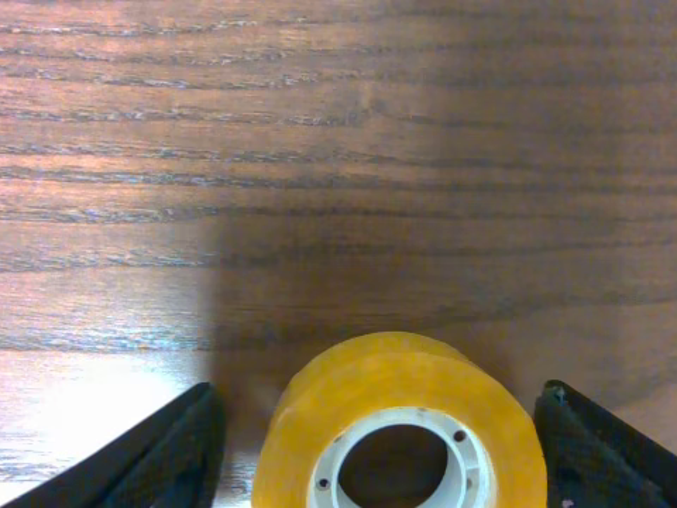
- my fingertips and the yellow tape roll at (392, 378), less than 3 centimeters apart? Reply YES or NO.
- YES.
